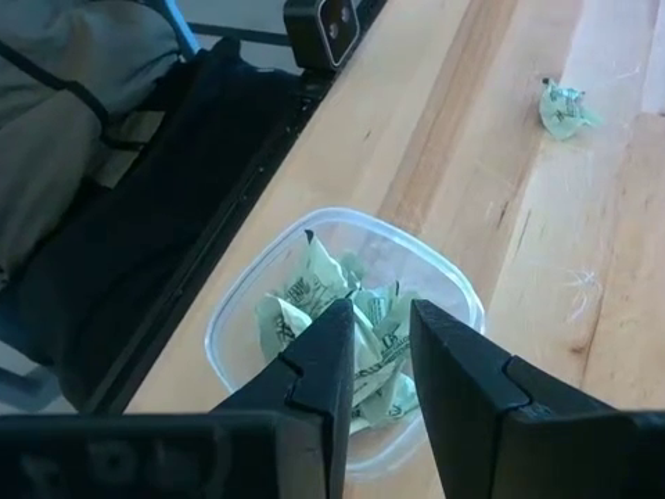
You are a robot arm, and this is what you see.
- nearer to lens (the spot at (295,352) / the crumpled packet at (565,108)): spot at (295,352)
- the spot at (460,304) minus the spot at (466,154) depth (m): -0.099
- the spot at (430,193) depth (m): 0.248
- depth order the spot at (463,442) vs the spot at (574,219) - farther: spot at (574,219)
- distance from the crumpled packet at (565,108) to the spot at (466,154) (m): 0.059
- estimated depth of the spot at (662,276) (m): 0.200
